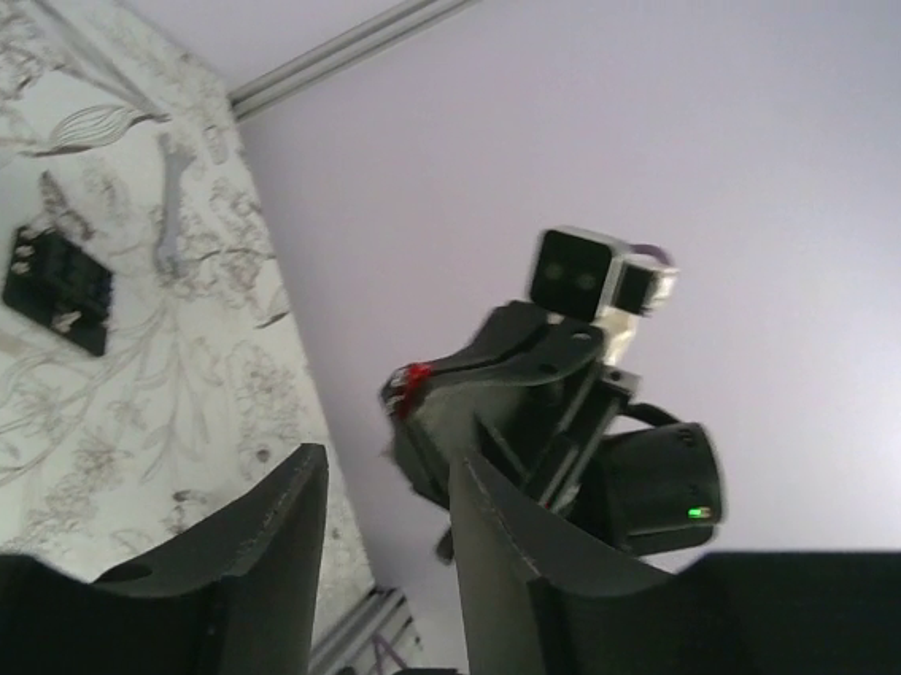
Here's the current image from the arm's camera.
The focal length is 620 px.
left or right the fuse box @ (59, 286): Left.
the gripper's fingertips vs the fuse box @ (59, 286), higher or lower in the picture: Lower.
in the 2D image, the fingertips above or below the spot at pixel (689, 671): Above.
